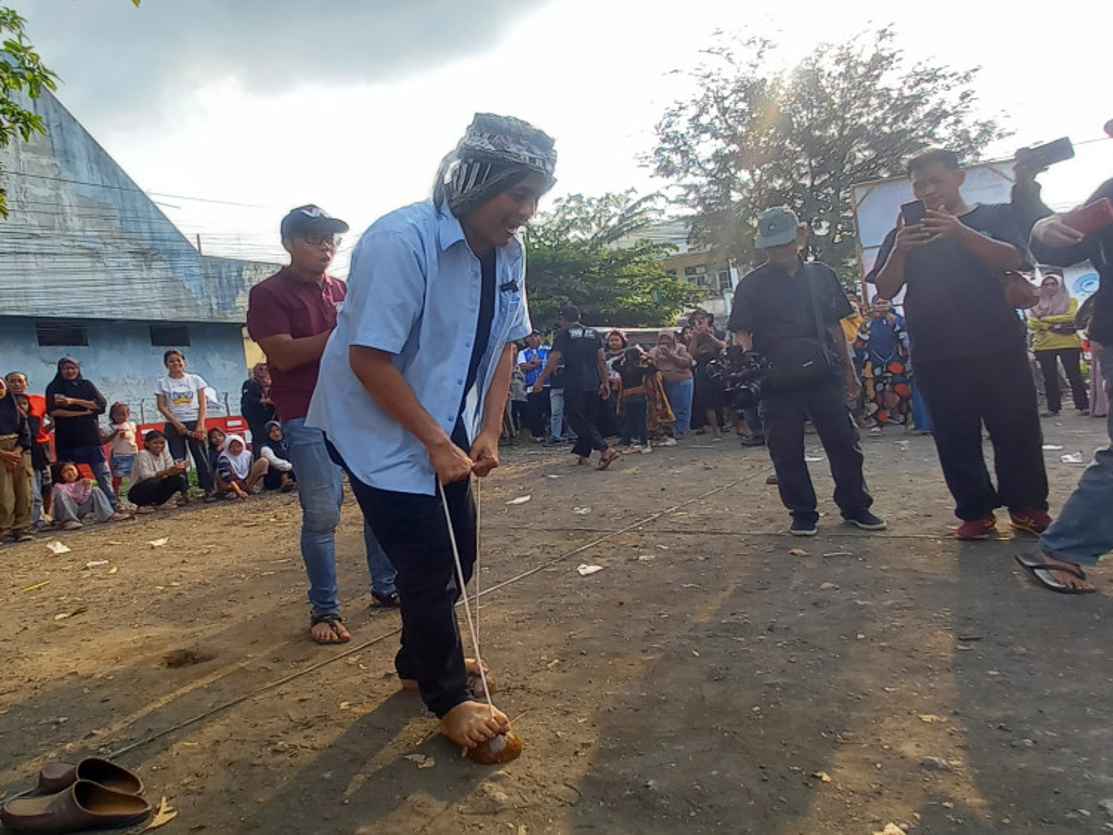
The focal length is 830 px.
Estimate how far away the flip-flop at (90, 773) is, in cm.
219.9
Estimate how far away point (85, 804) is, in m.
2.057
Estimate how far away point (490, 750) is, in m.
2.260
